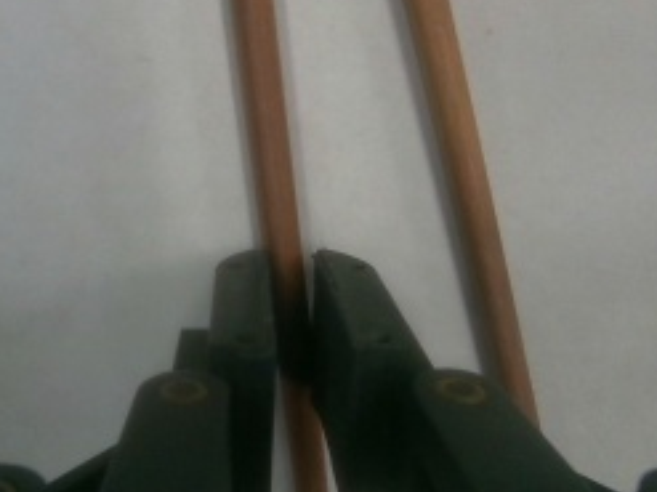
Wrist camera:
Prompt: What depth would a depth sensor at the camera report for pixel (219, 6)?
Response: around 4.0 inches

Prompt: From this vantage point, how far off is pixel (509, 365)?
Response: around 4.7 inches

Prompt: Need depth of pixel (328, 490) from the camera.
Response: around 4.5 inches

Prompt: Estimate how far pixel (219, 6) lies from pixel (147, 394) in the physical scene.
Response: around 2.8 inches

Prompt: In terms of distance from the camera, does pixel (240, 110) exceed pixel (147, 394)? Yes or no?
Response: yes

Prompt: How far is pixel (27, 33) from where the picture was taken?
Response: around 3.7 inches

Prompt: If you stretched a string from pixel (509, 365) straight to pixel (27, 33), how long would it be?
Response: around 4.3 inches

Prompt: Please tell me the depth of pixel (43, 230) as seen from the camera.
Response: around 3.9 inches

